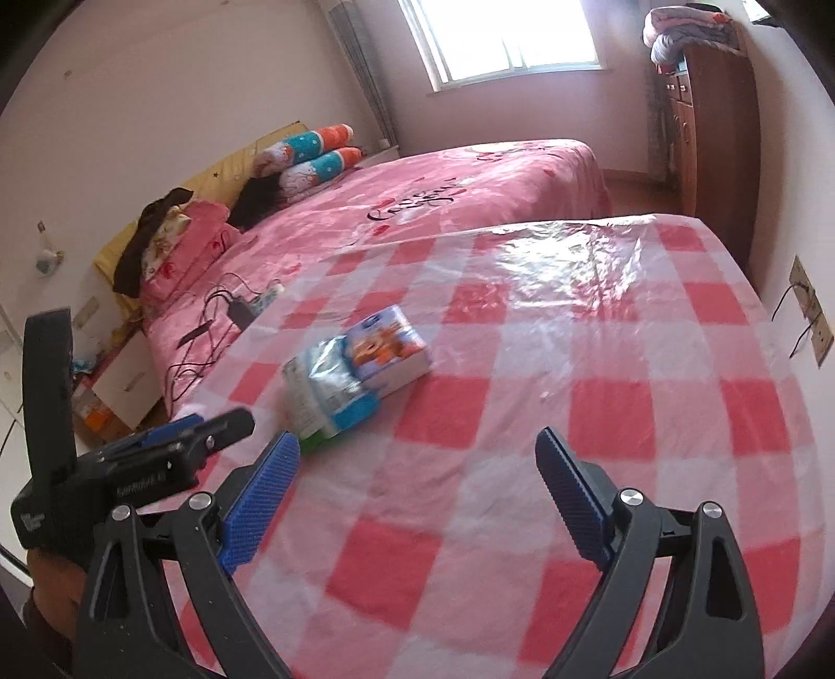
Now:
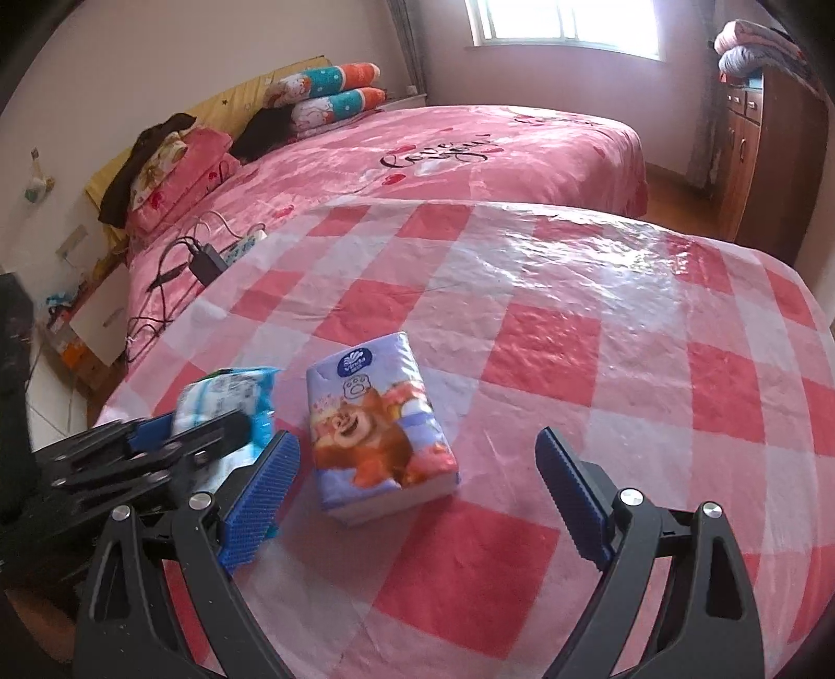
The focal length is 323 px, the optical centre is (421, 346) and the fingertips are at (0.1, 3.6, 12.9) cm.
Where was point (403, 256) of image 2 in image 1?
[393, 275]
